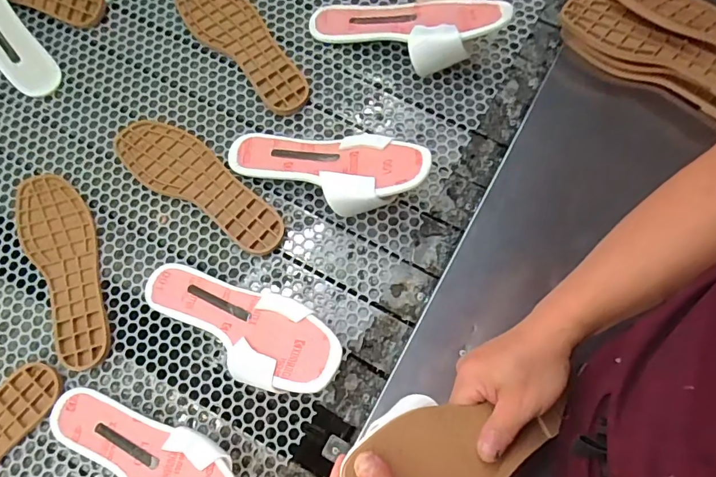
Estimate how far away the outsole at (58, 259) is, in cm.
55.2
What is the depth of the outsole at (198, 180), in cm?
57.5
